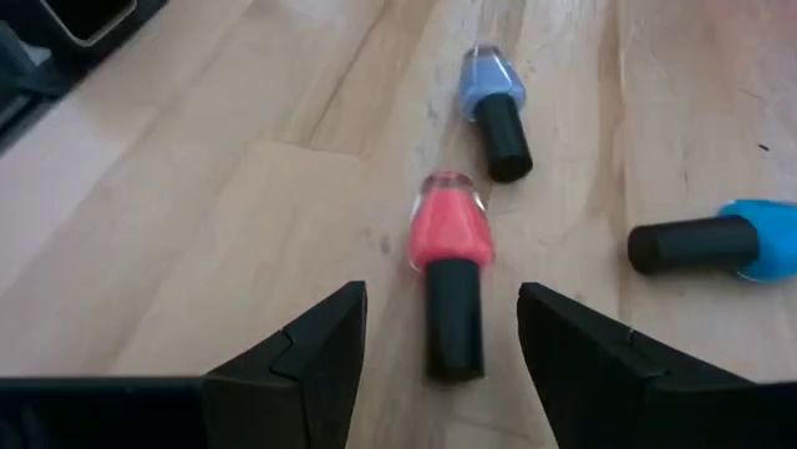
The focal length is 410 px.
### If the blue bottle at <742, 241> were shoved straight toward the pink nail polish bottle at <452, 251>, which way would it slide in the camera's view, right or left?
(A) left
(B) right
A

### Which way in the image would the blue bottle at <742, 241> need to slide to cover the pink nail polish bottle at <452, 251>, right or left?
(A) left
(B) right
A

